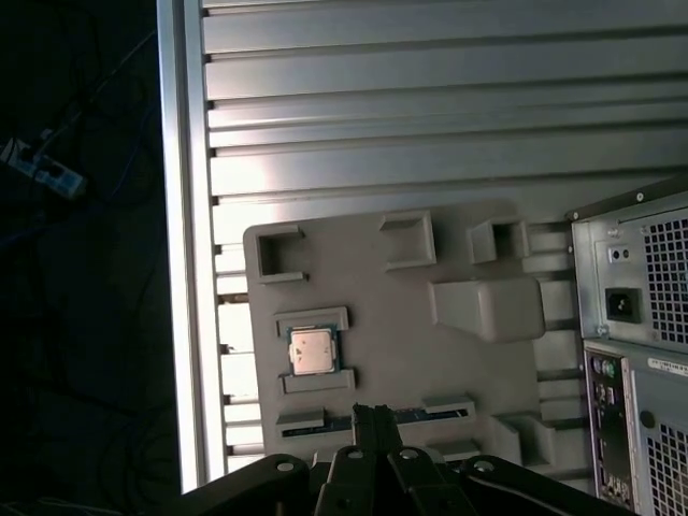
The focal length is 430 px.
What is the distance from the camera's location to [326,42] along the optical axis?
0.349m

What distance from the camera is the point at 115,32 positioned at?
115.9 cm

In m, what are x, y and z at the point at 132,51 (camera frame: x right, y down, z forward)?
(-0.583, -0.587, 1.159)

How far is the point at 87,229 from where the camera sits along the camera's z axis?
1.127 meters

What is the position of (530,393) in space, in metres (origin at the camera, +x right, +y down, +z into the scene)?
(0.147, 0.103, 0.334)

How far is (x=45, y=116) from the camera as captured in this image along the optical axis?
1145 mm

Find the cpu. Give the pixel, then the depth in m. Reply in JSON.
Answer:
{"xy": [313, 350], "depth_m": 0.319}

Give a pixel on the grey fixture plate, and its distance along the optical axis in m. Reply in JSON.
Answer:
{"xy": [409, 355], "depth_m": 0.333}

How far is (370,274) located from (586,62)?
0.834ft

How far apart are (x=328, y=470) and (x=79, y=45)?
143.0 cm

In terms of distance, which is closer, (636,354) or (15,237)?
(636,354)

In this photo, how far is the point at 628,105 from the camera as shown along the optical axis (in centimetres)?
35.0

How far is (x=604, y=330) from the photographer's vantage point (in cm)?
32.1

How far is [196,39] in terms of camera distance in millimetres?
349

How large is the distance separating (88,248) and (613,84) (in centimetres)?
119.5

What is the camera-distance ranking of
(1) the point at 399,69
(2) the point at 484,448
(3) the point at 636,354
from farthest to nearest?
(1) the point at 399,69
(2) the point at 484,448
(3) the point at 636,354

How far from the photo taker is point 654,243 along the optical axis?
10.60 inches

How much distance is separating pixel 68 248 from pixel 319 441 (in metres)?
1.084

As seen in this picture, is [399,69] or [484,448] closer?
[484,448]
